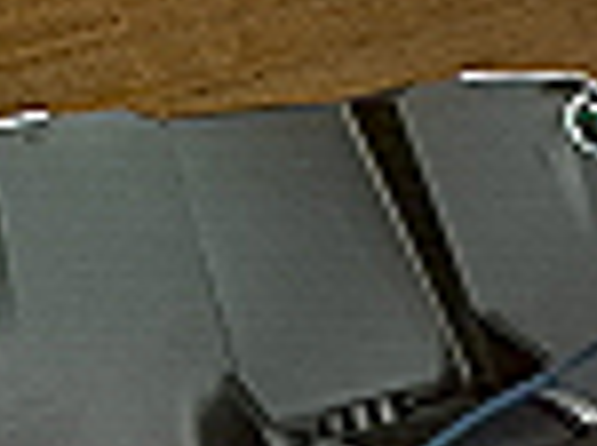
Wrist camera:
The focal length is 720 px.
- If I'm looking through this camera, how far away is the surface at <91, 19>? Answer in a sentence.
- The surface at <91, 19> lies at roughly 0.775 m from the camera.
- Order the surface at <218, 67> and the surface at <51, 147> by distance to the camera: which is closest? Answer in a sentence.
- Depth-wise, of the surface at <218, 67> and the surface at <51, 147>, the nearer is the surface at <51, 147>.
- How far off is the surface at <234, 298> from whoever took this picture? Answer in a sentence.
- The distance from the camera to the surface at <234, 298> is 0.497 m.
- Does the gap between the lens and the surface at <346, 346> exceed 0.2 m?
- Yes
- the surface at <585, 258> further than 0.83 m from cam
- No
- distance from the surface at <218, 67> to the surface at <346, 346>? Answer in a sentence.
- The surface at <346, 346> lies at a distance from the surface at <218, 67> of about 0.420 m.
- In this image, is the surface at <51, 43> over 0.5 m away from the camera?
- Yes
